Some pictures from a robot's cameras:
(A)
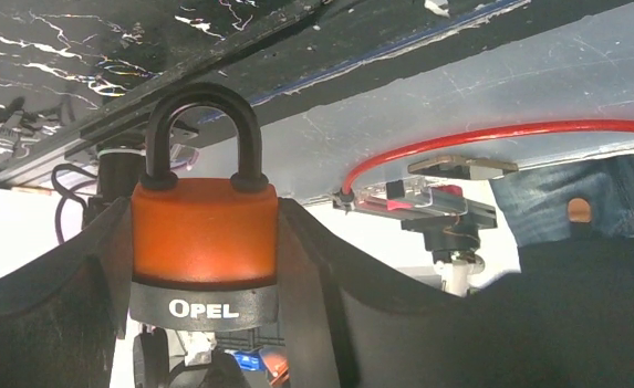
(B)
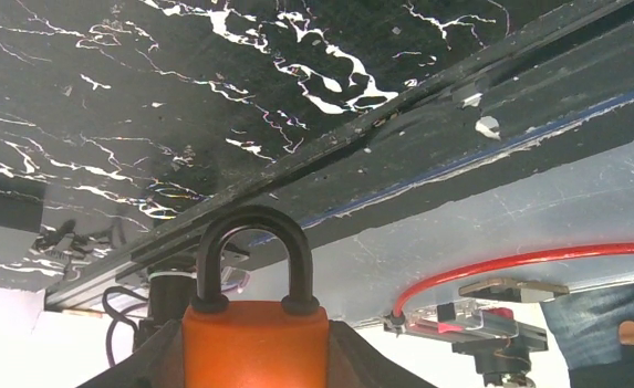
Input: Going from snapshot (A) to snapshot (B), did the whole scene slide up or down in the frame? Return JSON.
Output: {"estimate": "down"}
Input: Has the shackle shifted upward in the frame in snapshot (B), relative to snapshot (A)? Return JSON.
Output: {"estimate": "no"}
